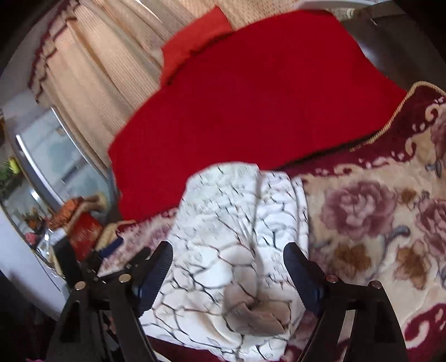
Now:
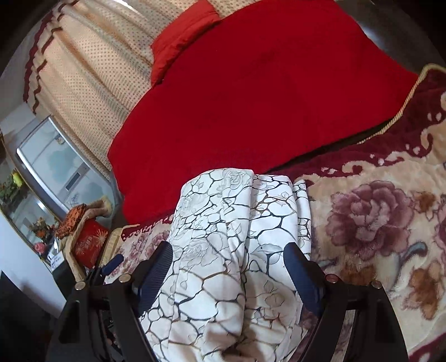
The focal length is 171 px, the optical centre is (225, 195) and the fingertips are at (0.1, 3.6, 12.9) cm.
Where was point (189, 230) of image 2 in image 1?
[200, 215]
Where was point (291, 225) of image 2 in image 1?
[292, 210]
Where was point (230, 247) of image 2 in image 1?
[241, 226]
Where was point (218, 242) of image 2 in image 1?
[230, 221]
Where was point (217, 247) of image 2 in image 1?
[230, 225]
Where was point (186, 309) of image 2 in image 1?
[201, 280]
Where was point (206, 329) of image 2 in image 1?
[224, 292]
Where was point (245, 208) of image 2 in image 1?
[252, 196]
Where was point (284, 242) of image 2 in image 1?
[287, 222]
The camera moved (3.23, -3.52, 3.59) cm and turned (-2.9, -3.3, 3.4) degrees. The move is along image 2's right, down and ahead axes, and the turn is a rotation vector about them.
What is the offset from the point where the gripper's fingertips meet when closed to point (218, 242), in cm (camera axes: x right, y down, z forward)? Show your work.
Match in image 1: (230, 221)
Lens distortion: small
Without the rotation = (230, 221) rotated by (2.9, 3.3, -3.4) degrees = (241, 212)
Shift in y = 212 - 242 = -30 px
Pixels from centre = 212 - 195 = 17 px
Depth = (focal length · move down - pixels from centre · move ahead) / shift = (171 · (-3.52) - 17 · 3.59) / (-30) = (-601.92 - 61.03) / (-30) = -662.95 / (-30) = 22.1 cm
Right of the camera = (x - centre x) · depth / focal length = (218 - 225) · 22.1 / 171 = -0.9 cm
Down from the camera = (y - centre y) · depth / focal length = (242 - 195) · 22.1 / 171 = 6.1 cm
From the fingertips = (right, down, depth) - fingertips = (-0.9, 6.1, 22.1) - (0.1, 3.6, 12.9) = (-1.0, 2.5, 9.2) cm
Would closing now pinch that exact spot? no
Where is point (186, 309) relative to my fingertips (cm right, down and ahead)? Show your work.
Match in image 1: (201, 280)
Lens distortion: too large to triangulate
Depth by eye ≈ 15.8 cm
Right of the camera ≈ -4.3 cm
Down from the camera ≈ 12.8 cm
From the fingertips = (right, down, depth) - fingertips = (-4.3, 12.8, 15.8) - (0.1, 3.6, 12.9) = (-4.4, 9.2, 2.9) cm
Would closing now pinch that exact spot? no
